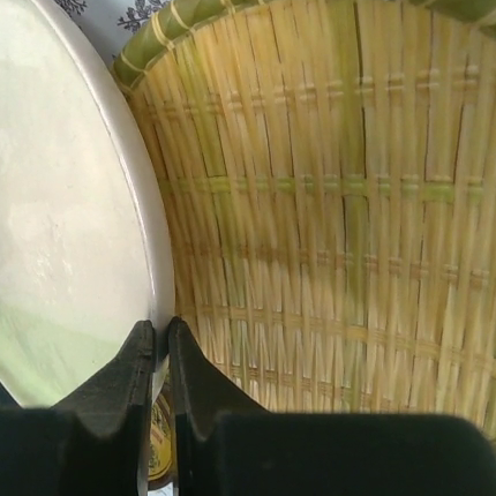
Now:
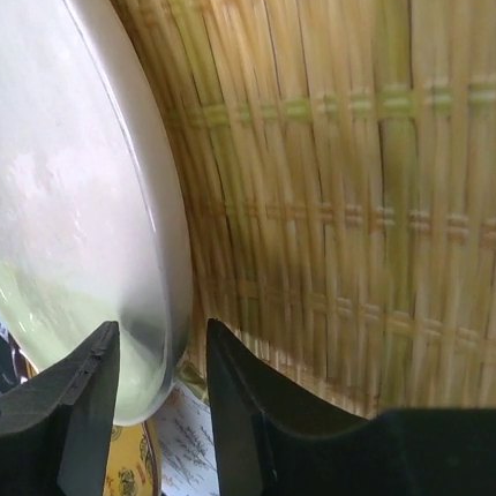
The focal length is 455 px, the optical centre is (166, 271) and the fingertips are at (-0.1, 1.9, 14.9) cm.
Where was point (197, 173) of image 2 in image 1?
[200, 225]
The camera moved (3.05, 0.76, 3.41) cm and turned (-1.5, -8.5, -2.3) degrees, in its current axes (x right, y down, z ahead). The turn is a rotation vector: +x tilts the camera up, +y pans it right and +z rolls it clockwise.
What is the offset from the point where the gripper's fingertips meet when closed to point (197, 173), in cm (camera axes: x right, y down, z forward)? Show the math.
Match in image 1: (200, 225)
Lens distortion: small
With the camera's turn undone = (200, 225) rotated by (1.5, 8.5, 2.3) degrees = (271, 215)
Parallax in x = 271 - 197 = 74 px
Pixels from centre = 271 - 166 = 105 px
Depth = (focal length × move right - pixels from centre × move ahead) / parallax = (455 × 3.05 - 105 × 3.41) / 74 = (1387.75 - 358.05) / 74 = 1029.7 / 74 = 13.9 cm
Right of the camera = (x - centre x) × depth / focal length = (197 - 166) × 13.9 / 455 = 0.9 cm
Down from the camera = (y - centre y) × depth / focal length = (173 - 271) × 13.9 / 455 = -3.0 cm
From the fingertips = (right, down, depth) - fingertips = (0.9, -3.0, 13.9) - (-0.1, 1.9, 14.9) = (1.0, -4.9, -1.0) cm
Between the fingers? no
